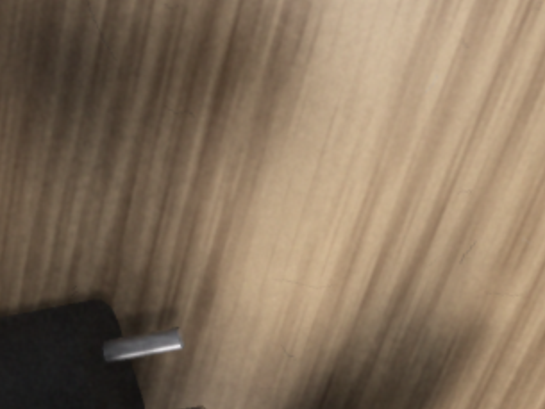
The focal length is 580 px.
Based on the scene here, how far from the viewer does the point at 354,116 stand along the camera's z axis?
0.376 feet

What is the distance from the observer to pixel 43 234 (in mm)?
120

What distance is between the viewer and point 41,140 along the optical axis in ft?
0.375

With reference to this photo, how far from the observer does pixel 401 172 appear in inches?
4.66

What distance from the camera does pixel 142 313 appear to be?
12.7 cm

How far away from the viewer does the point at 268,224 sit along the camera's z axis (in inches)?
4.76

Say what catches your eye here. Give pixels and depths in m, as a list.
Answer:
- charger [33,408]: 0.102 m

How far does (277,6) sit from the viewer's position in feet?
0.354

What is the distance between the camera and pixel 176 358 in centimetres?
13.0

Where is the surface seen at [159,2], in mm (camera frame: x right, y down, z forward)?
(-21, -38, 107)
